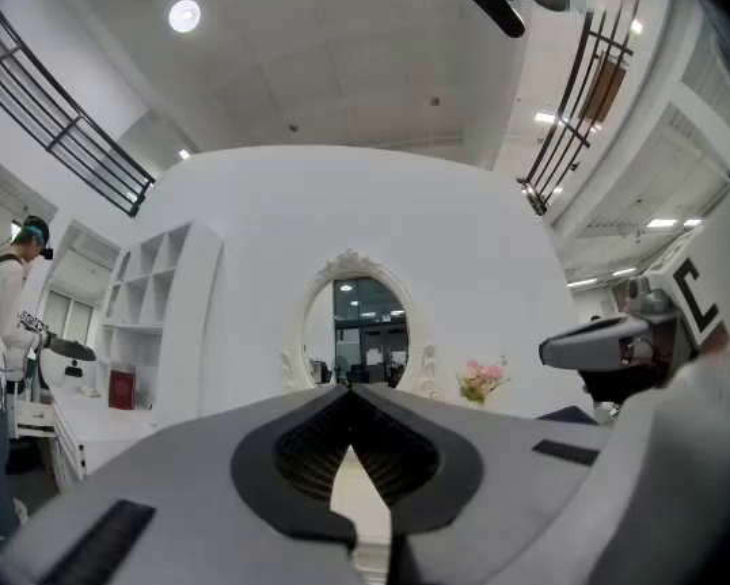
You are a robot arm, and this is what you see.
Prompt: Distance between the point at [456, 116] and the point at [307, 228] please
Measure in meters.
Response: Measured point to point, the point at [456, 116] and the point at [307, 228] are 5.040 m apart.

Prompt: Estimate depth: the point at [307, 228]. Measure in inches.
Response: In this image, the depth of the point at [307, 228] is roughly 42.5 in.

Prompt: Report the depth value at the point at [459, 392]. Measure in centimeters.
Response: The point at [459, 392] is at a depth of 69.4 cm.

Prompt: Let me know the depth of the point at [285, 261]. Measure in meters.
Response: The point at [285, 261] lies at roughly 1.027 m from the camera.

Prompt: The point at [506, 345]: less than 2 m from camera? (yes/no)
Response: Yes.

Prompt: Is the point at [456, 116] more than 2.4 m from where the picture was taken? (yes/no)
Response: Yes.

